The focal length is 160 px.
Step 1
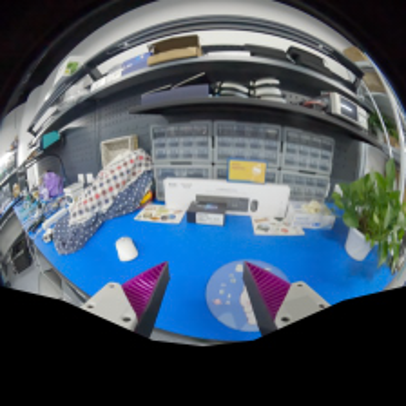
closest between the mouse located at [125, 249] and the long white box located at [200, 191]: the mouse
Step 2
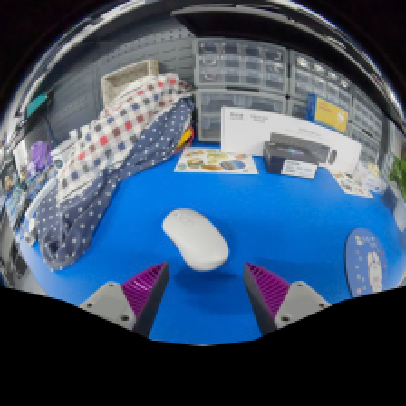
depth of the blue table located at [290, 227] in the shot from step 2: 24.9 centimeters
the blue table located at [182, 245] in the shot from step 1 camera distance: 48.7 centimeters
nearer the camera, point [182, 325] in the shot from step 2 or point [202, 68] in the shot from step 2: point [182, 325] in the shot from step 2
